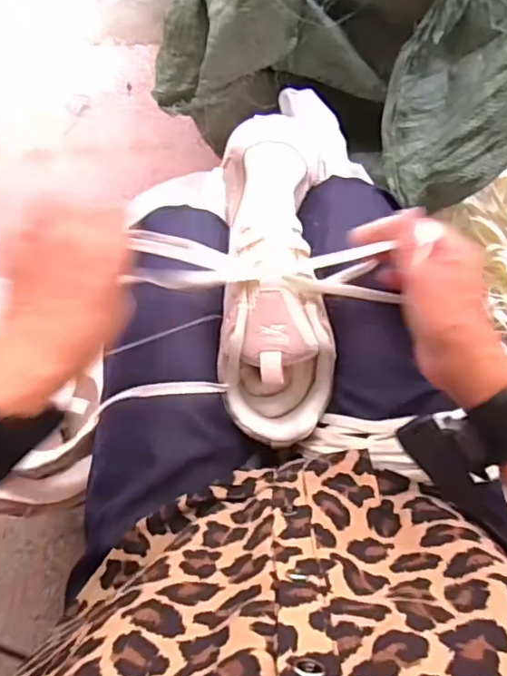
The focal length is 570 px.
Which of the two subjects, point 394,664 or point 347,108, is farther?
point 347,108

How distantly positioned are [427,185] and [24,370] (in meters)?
0.552

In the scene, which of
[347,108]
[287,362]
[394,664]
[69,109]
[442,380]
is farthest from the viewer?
[69,109]

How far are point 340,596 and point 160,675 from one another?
8.9cm

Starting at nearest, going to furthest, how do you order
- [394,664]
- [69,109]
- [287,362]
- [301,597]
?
[394,664]
[301,597]
[287,362]
[69,109]

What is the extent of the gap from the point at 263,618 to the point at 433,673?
7.8cm

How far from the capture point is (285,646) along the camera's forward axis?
22.7cm

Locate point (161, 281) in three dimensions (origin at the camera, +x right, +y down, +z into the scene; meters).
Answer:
(-0.065, -0.040, 0.407)

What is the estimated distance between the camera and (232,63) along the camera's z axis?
0.635 m

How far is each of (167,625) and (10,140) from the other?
903mm

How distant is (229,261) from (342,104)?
0.521 metres

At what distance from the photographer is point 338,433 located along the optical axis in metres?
0.447

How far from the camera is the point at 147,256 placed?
1.312ft

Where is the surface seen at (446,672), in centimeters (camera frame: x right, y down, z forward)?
(6.7, 11.6, 19.5)

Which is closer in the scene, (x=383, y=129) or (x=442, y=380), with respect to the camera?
(x=442, y=380)

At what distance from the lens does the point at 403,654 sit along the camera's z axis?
206 millimetres

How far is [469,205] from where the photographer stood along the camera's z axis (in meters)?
0.787

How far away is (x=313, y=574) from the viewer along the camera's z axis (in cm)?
28.3

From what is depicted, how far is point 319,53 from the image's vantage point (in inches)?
27.45

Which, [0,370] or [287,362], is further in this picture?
[287,362]

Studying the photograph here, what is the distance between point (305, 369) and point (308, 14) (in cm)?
44.8

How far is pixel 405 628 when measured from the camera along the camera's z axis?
22.4 cm

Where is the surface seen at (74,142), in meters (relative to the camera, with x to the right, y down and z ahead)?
(-0.289, -0.317, 0.940)
